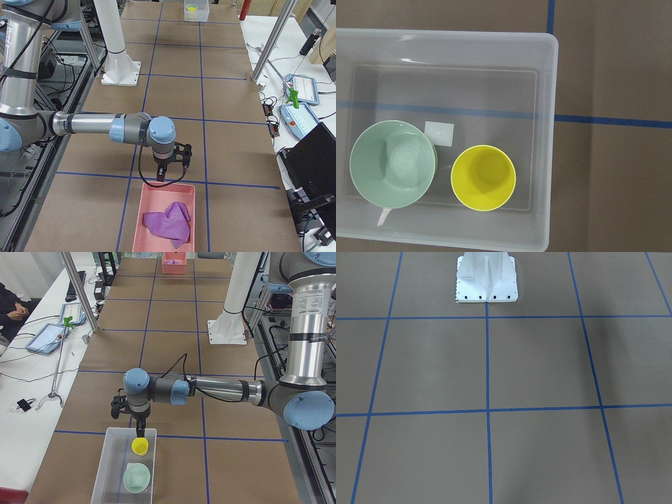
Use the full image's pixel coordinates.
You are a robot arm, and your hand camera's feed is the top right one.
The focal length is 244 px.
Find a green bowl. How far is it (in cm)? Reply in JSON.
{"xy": [390, 163], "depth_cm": 37.7}
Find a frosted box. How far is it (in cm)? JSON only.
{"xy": [551, 104], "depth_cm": 26.5}
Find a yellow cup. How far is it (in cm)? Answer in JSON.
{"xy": [483, 178], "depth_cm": 35.8}
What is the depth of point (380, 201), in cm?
34.6
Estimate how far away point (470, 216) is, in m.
0.356
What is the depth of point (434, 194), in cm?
37.2
